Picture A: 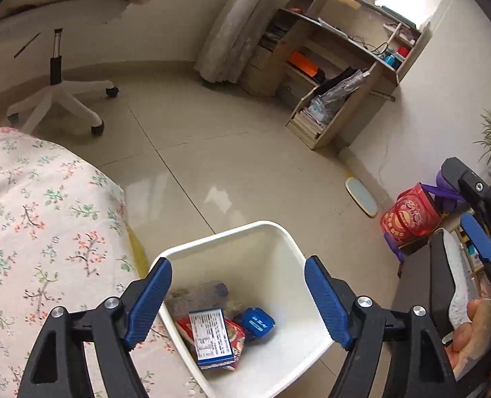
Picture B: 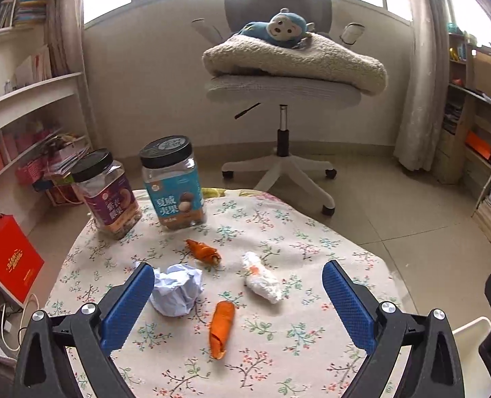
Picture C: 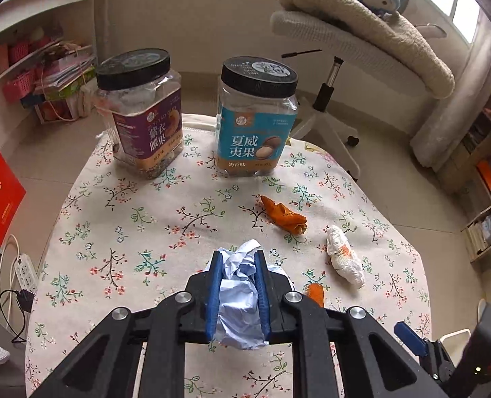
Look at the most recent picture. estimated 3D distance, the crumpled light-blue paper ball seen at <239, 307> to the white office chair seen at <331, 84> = 81.1 cm
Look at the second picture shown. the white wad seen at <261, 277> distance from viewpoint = 26.9 cm
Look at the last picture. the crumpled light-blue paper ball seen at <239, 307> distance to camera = 8.8 cm
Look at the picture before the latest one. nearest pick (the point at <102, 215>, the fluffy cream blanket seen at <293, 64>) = the point at <102, 215>
